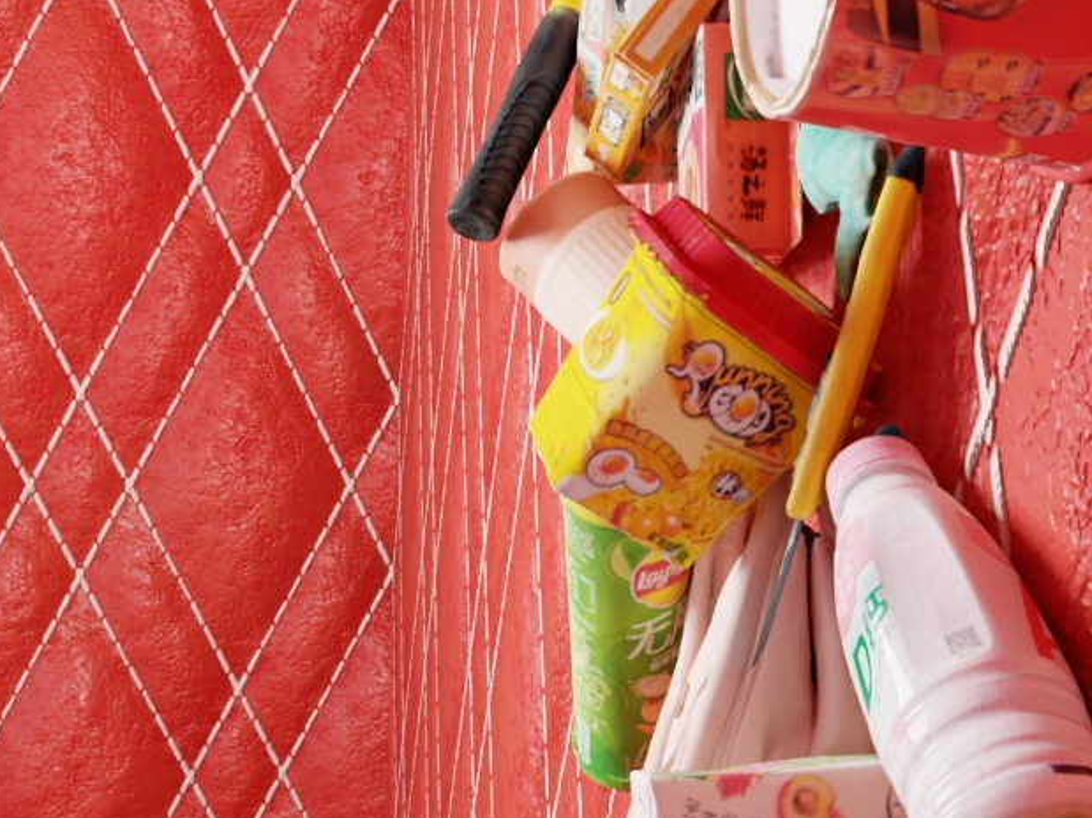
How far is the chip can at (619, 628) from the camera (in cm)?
88.8
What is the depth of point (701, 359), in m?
0.640
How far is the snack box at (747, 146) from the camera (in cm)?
79.1
